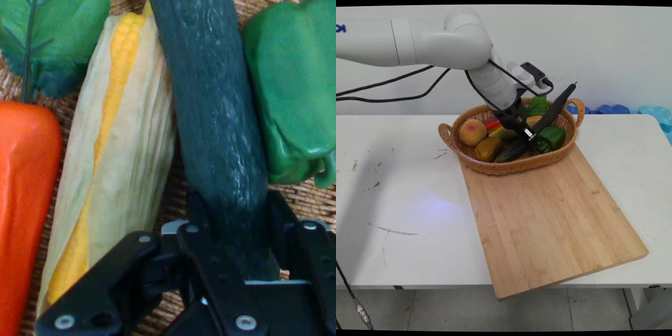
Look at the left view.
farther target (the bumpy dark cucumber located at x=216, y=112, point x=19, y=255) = point x=19, y=255
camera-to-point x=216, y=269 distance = 11.6 cm
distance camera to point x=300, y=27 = 19.1 cm
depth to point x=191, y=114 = 18.6 cm
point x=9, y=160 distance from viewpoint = 20.1 cm
